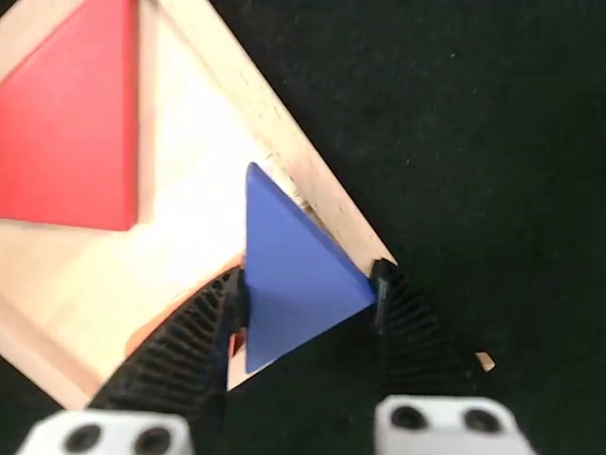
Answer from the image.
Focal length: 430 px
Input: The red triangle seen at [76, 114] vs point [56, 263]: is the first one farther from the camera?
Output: No.
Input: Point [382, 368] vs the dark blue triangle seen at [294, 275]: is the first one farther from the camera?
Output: No.
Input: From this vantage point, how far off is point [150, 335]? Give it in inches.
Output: About 3.9 inches.
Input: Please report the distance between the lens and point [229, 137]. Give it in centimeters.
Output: About 12.7 centimeters.
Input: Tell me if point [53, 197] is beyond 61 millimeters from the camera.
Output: Yes.
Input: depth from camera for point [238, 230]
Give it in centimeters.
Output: About 13.7 centimeters.
